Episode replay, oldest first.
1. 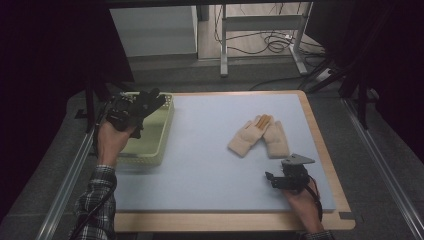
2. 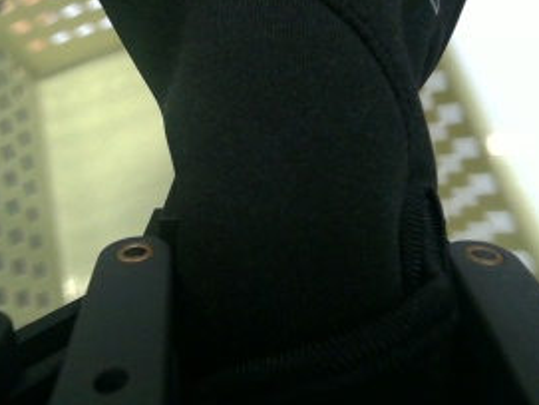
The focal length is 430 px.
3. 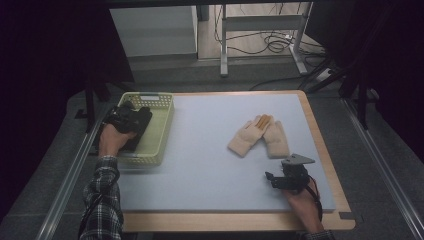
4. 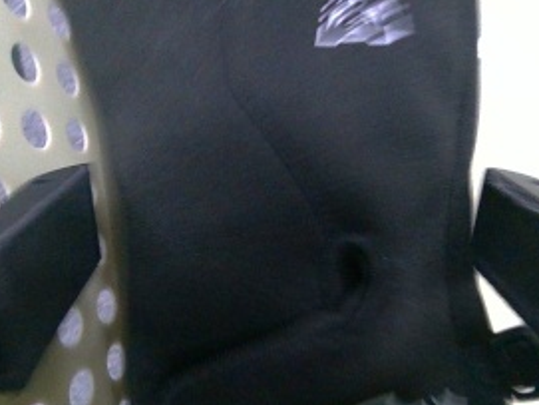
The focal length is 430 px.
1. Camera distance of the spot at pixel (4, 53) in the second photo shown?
236 mm
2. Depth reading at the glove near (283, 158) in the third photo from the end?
71 mm
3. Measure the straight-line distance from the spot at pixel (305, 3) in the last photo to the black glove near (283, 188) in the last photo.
38 mm
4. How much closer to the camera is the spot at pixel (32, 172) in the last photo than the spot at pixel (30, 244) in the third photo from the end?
116 mm
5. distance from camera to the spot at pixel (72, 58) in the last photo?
101 mm
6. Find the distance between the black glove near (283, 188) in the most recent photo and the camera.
93 mm
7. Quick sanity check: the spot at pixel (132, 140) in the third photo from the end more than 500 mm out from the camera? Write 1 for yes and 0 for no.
0
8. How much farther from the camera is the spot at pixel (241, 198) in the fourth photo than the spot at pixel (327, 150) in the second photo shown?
25 mm
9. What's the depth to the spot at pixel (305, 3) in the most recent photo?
87 mm
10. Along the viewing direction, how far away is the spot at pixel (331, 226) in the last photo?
91 mm
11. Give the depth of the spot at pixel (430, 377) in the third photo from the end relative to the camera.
68 mm
